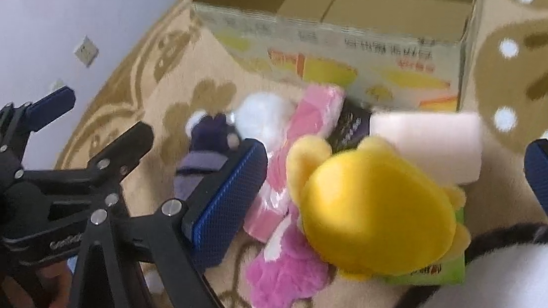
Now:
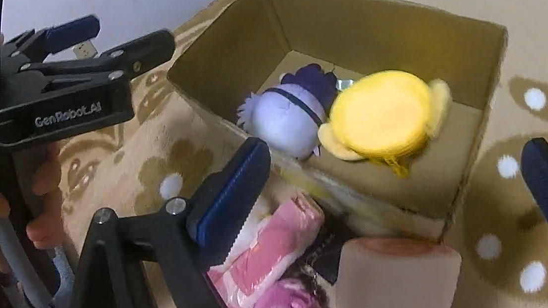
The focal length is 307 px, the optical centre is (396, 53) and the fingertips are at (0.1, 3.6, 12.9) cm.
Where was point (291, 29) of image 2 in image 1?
out of view
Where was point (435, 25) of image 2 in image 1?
out of view
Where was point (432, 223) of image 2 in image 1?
[449, 55]
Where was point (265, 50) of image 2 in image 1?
out of view
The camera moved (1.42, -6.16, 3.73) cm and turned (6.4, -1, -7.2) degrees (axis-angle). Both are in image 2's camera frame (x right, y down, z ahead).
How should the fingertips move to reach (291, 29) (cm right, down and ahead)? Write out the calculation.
Match in image 1: out of view, so can't triangulate
Depth by eye ≈ 33.2 cm
Right of the camera ≈ -11.8 cm
Down from the camera ≈ -2.7 cm
From the fingertips = (right, down, depth) - fingertips = (-11.8, -2.7, 33.2) - (0.1, 3.6, 12.9) = (-11.9, -6.3, 20.3) cm
Would the fingertips close on that exact spot? no
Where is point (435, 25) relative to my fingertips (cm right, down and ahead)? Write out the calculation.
Match in image 1: out of view, so can't triangulate
Depth by eye ≈ 24.0 cm
Right of the camera = (x - centre x) * depth / focal length = (435 - 396) * 24.0 / 307 = 3.0 cm
Down from the camera = (y - centre y) * depth / focal length = (25 - 53) * 24.0 / 307 = -2.2 cm
From the fingertips = (right, down, depth) - fingertips = (3.0, -2.2, 24.0) - (0.1, 3.6, 12.9) = (2.9, -5.8, 11.1) cm
Would the fingertips close on that exact spot? no
